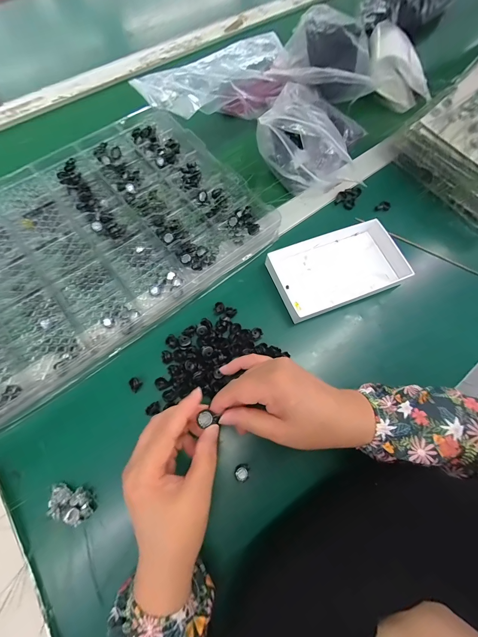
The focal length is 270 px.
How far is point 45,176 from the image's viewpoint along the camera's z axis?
1.322 feet

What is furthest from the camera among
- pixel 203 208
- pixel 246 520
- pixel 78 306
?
pixel 203 208

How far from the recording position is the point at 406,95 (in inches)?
20.00

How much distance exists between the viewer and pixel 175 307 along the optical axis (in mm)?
356

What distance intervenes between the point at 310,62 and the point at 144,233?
467mm

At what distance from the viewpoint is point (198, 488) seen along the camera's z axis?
0.681ft

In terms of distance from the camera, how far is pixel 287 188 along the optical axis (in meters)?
0.43

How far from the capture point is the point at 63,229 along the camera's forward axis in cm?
38.7

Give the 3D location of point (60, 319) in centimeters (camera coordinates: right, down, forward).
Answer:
(-21.6, 0.1, 33.2)

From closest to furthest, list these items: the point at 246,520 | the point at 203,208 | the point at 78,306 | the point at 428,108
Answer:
the point at 246,520
the point at 78,306
the point at 203,208
the point at 428,108

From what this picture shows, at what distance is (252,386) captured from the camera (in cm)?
22.3

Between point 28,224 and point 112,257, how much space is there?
0.14 metres

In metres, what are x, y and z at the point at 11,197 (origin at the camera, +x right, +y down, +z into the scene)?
(-0.324, -0.173, 0.392)

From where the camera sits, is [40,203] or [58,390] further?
[40,203]

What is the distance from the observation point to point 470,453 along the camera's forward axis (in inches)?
9.85

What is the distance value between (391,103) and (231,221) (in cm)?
43.1

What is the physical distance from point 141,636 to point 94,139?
56.9 centimetres

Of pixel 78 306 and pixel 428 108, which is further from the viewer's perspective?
pixel 428 108

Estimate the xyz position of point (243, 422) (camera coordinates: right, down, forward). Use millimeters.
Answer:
(3, 88, 232)

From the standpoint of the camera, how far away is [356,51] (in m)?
0.47

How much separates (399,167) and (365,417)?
432 mm

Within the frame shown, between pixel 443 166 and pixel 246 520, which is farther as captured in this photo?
pixel 443 166

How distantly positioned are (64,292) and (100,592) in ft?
1.04
